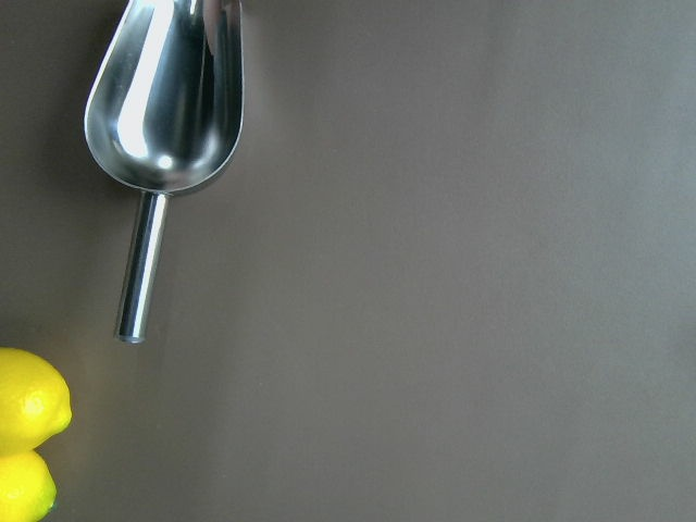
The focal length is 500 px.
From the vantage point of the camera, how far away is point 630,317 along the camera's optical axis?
1.253 ft

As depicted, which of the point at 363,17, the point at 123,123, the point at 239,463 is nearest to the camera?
the point at 123,123

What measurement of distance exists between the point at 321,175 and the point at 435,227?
0.09 meters

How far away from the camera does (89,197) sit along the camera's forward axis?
361 millimetres

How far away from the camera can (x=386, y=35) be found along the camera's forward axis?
0.36 metres

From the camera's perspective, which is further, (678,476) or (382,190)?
(678,476)

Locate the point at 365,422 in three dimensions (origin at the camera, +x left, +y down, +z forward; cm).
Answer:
(-1.3, 12.4, 38.2)

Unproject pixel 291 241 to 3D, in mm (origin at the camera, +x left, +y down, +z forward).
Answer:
(42, -13, 369)

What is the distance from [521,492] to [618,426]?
0.297 feet

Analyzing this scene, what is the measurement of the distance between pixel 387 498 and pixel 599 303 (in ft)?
0.72

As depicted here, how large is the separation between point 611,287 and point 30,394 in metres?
0.42

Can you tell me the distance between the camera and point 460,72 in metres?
0.36

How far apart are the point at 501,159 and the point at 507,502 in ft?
0.87

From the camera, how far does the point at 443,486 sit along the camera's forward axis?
1.274ft

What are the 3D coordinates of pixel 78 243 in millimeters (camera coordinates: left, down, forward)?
(196, -12, 364)

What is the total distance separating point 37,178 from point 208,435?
22.4 cm

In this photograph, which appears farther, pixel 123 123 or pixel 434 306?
pixel 434 306

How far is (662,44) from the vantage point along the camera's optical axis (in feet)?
1.20

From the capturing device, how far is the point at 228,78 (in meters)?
0.34

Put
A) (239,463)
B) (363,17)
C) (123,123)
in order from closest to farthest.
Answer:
(123,123), (363,17), (239,463)

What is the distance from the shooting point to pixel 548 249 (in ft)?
1.23

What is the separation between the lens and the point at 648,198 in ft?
1.23
